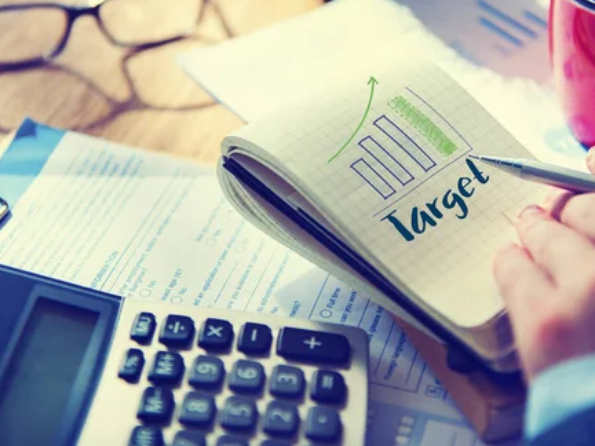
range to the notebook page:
478 millimetres
